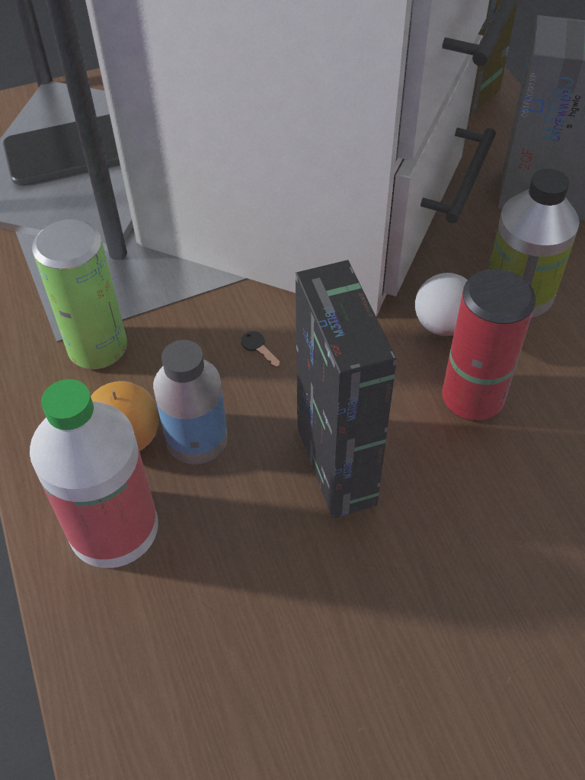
The z-distance from the camera to the box at pixel (x=342, y=385) is five hundred fifty-nine millimetres.
From the viewpoint of this photo, the bottle at pixel (x=190, y=404) is six hundred sixty-seven millimetres away.
The depth of the can at pixel (x=487, y=343) is six hundred sixty-six millimetres.
The depth of point (x=401, y=673) is six hundred twenty-nine millimetres.
